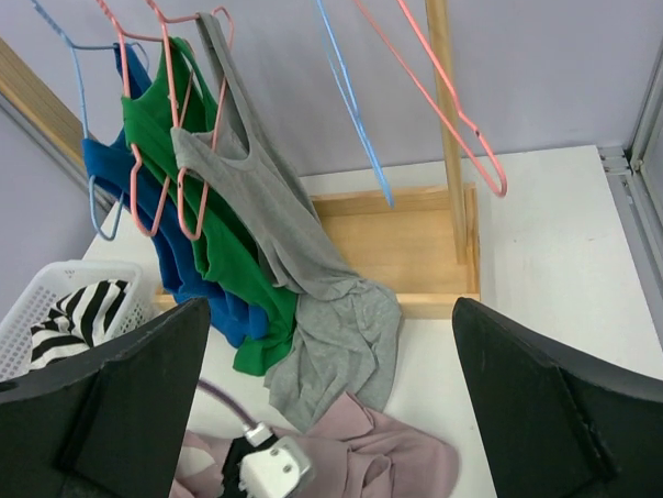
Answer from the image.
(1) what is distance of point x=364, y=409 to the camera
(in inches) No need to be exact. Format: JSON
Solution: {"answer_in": 23}
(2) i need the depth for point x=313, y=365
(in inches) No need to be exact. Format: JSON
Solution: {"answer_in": 26}
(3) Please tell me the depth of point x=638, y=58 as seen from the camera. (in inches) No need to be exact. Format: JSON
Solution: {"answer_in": 26}
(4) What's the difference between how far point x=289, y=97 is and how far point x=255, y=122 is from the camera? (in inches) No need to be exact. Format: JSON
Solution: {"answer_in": 7}
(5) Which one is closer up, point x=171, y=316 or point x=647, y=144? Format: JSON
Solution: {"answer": "point x=171, y=316"}
